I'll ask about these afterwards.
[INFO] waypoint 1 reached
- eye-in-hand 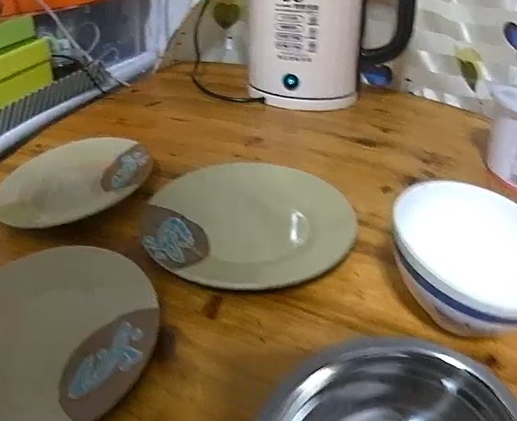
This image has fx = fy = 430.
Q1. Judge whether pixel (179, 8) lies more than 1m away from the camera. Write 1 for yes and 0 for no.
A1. 0

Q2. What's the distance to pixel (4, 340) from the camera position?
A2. 0.224m

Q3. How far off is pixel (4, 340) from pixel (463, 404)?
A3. 0.263m

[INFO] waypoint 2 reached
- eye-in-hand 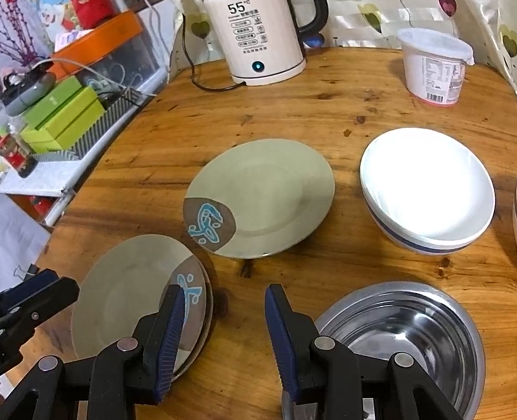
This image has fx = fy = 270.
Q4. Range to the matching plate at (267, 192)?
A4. 0.268m

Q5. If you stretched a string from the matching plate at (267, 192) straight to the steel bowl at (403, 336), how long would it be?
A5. 0.181m

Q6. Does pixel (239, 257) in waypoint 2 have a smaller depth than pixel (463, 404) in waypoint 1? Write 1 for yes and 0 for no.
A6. 0

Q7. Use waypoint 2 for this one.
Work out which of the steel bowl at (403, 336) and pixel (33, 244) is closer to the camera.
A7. the steel bowl at (403, 336)

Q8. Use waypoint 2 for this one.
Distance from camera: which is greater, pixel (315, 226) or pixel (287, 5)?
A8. pixel (287, 5)

